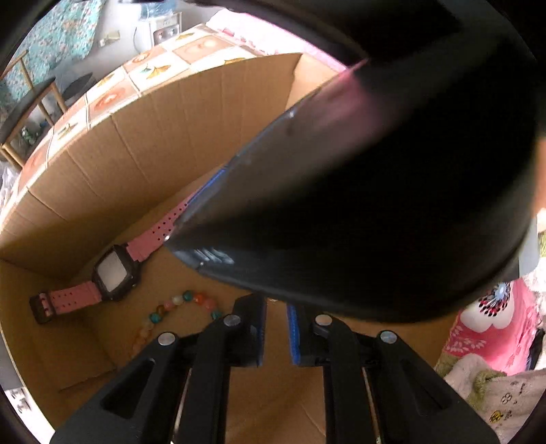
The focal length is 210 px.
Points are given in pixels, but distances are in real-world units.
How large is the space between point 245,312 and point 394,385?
6.7cm

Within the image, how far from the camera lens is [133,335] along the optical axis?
0.460ft

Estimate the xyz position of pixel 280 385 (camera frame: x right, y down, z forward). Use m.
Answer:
(0.006, 0.134, 0.144)

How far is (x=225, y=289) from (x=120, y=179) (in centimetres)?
13.1

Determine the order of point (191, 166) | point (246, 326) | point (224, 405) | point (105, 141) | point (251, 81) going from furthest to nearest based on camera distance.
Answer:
1. point (191, 166)
2. point (251, 81)
3. point (105, 141)
4. point (246, 326)
5. point (224, 405)

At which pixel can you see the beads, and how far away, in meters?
[176,302], 0.158 meters

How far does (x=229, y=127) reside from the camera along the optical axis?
185 mm

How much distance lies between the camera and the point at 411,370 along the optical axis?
4.8 centimetres

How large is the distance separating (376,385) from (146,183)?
21.0 cm

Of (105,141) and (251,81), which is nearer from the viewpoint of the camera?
(105,141)

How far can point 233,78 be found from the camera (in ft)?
0.46

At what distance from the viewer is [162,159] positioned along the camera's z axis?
0.512 ft

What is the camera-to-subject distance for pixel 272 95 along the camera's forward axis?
0.18 meters

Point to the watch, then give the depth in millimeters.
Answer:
(114,273), 144 millimeters

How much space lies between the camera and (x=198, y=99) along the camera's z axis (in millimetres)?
136

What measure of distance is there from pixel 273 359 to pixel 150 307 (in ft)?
0.39

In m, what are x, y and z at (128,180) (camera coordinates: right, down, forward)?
(-0.122, -0.041, 0.144)

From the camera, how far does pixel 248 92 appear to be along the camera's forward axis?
0.16 metres

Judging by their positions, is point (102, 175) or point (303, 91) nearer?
point (102, 175)

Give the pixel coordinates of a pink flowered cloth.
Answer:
(491, 328)
